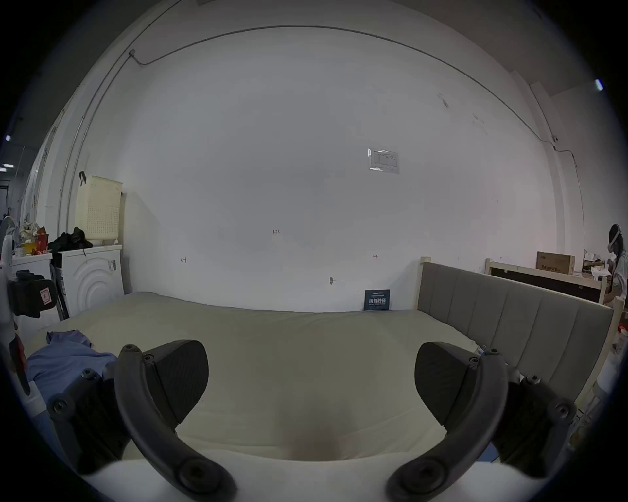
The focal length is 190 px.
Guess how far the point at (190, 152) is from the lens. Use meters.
roughly 0.978 meters
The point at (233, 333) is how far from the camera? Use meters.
roughly 0.720 meters
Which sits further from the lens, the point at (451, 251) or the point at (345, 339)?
the point at (451, 251)
